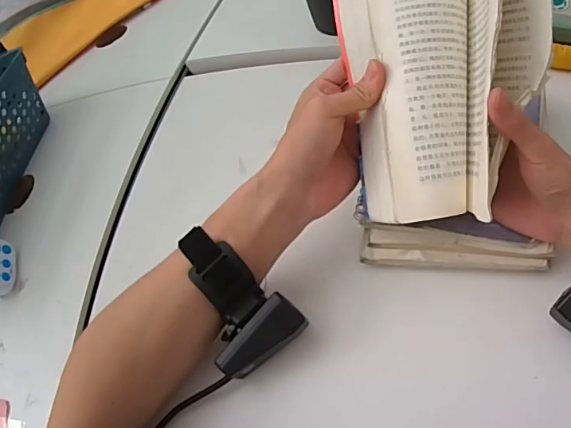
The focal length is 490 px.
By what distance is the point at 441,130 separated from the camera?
32.2 centimetres

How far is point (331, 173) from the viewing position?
359mm

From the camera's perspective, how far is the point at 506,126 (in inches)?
10.43

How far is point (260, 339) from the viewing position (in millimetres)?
338

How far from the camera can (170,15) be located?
0.72 meters

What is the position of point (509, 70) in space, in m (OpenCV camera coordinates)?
(0.148, -0.106, 0.309)

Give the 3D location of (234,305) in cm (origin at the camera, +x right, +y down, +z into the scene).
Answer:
(-3.7, 6.2, 34.1)

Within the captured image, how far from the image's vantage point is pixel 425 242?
362 mm

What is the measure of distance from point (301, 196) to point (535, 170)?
0.16 metres

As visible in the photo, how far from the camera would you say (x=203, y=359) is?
338 mm

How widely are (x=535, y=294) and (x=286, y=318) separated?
18.8cm

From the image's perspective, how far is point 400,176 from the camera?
329 mm

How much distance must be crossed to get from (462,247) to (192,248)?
7.91 inches

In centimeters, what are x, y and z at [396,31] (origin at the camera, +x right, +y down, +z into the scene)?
(7.0, -13.2, 33.0)

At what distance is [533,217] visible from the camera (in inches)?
12.74
